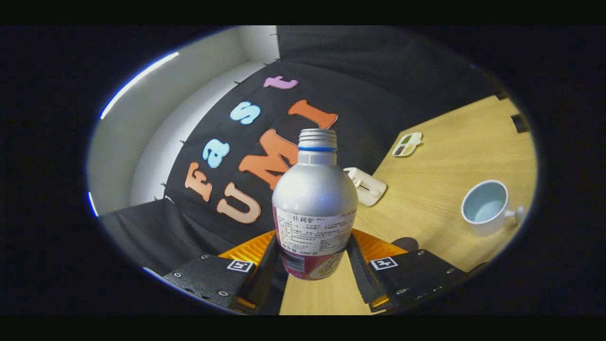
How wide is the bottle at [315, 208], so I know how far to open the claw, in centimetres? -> 6.0
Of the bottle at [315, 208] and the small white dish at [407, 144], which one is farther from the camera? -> small white dish
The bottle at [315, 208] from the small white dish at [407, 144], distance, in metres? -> 0.592
